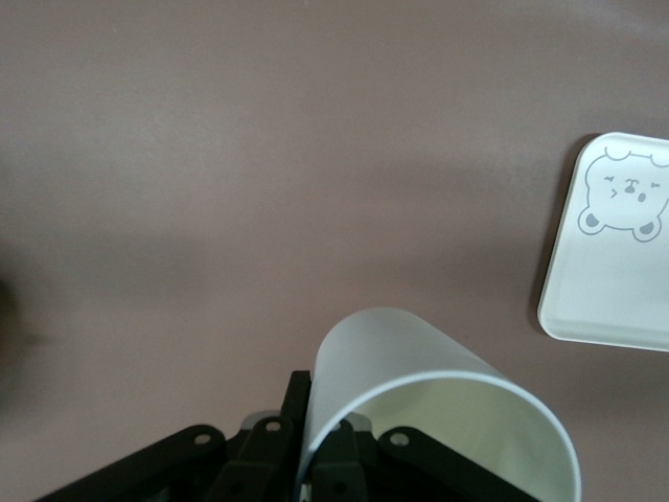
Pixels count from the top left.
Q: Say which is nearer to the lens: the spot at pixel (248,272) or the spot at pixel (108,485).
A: The spot at pixel (108,485).
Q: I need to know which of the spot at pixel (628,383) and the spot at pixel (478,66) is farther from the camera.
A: The spot at pixel (628,383).
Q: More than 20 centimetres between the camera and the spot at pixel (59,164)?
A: Yep.
